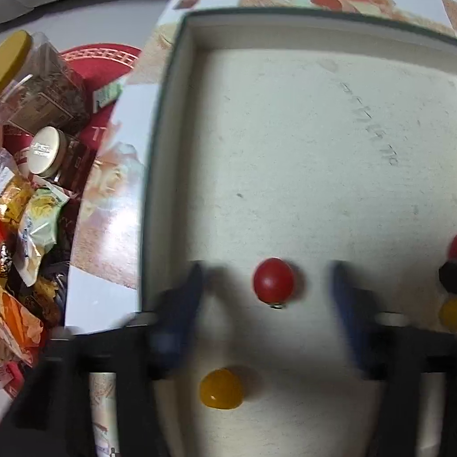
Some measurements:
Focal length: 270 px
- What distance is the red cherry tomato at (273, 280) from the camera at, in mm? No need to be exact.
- 114mm.
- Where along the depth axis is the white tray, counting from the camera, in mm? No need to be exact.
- 146mm.
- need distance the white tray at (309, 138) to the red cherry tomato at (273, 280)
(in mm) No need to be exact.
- 78mm.
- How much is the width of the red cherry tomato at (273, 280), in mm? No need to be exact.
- 18mm.
